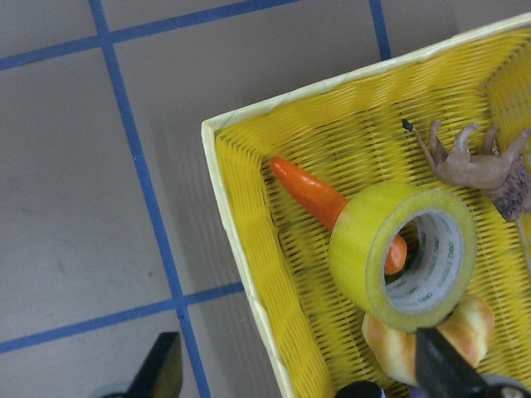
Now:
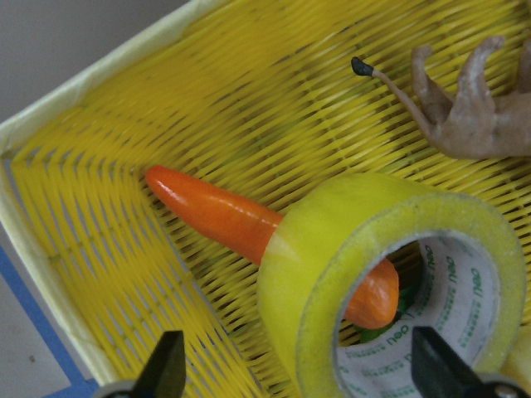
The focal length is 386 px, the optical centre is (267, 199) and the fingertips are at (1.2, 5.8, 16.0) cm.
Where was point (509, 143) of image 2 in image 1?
[475, 179]
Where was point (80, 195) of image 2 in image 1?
[238, 164]
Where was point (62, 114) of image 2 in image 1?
[256, 116]
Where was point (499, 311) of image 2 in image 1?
[461, 266]
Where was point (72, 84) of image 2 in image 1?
[271, 101]
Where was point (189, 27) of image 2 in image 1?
[336, 87]
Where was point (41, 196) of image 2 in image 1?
[224, 159]
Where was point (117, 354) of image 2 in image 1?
[251, 259]
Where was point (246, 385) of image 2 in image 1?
[298, 309]
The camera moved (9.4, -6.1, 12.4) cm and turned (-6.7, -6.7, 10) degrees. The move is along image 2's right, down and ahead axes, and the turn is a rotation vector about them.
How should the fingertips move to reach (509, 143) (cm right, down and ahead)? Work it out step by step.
In image 1: (475, 179)
Lens distortion: small
With the camera's turn undone = (475, 179) rotated by (6.7, 6.7, -10) degrees = (531, 86)
Disparity in y = 86 - 143 = -57 px
Pixels from centre = 86 - 199 = -113 px
Depth = (focal length × move down - pixels from centre × move ahead) / disparity = (386 × (-6.1) - (-113) × 12.4) / (-57) = (-2354.6 - (-1401.2)) / (-57) = -953.4 / (-57) = 16.7 cm
Right of the camera = (x - centre x) × depth / focal length = (509 - 267) × 16.7 / 386 = 10.5 cm
Down from the camera = (y - centre y) × depth / focal length = (143 - 199) × 16.7 / 386 = -2.4 cm
From the fingertips = (right, down, depth) - fingertips = (10.5, -2.4, 16.7) - (1.2, 5.8, 16.0) = (9.3, -8.2, 0.7) cm
Would the fingertips close on that exact spot? no
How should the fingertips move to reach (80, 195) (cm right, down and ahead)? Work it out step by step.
In image 1: (238, 164)
Lens distortion: small
With the camera's turn undone = (238, 164) rotated by (6.7, 6.7, -10) degrees = (273, 120)
Disparity in x = 273 - 80 = 193 px
Pixels from centre = 273 - 267 = 6 px
Depth = (focal length × move right - pixels from centre × move ahead) / disparity = (386 × 9.4 - 6 × 12.4) / 193 = (3628.4 - 74.4) / 193 = 3554 / 193 = 18.4 cm
Right of the camera = (x - centre x) × depth / focal length = (80 - 267) × 18.4 / 386 = -8.9 cm
Down from the camera = (y - centre y) × depth / focal length = (195 - 199) × 18.4 / 386 = -0.2 cm
From the fingertips = (right, down, depth) - fingertips = (-8.9, -0.2, 18.4) - (1.2, 5.8, 16.0) = (-10.1, -6.0, 2.4) cm
Would the fingertips close on that exact spot? no
